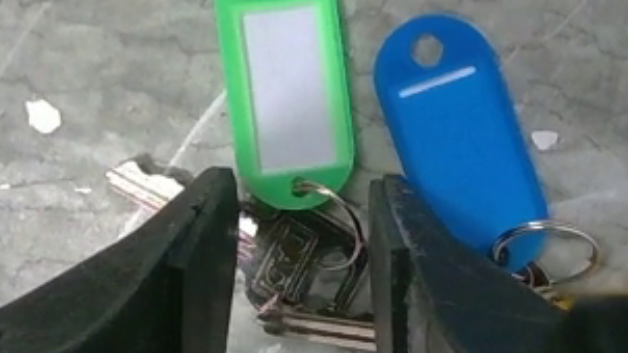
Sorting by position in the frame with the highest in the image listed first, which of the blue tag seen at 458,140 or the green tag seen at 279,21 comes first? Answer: the green tag
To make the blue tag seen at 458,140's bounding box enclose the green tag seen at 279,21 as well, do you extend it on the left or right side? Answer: left
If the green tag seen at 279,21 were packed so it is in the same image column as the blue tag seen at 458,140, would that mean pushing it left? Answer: no
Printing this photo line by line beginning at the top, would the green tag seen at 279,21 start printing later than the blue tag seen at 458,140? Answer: no
